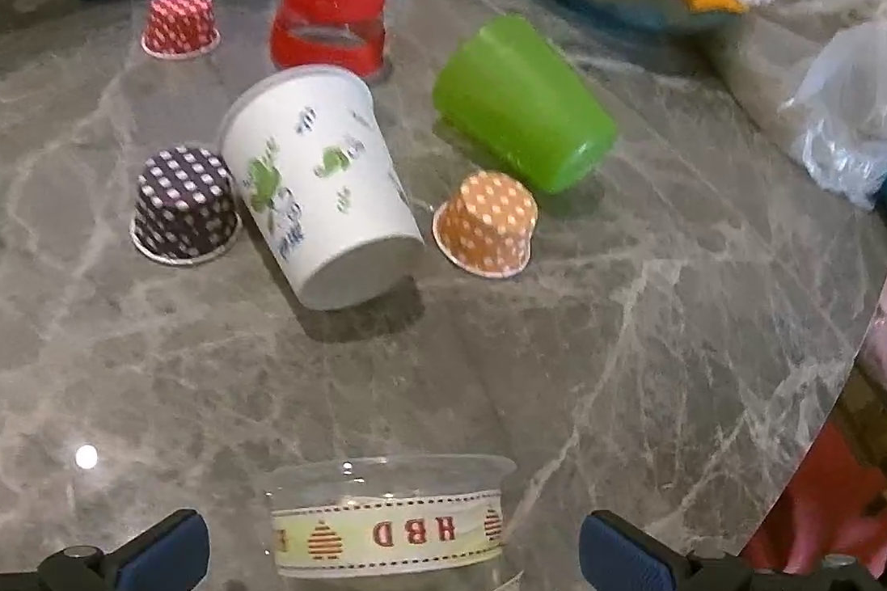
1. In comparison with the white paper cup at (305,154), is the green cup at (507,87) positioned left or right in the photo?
right
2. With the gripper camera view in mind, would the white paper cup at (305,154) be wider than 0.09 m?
No.
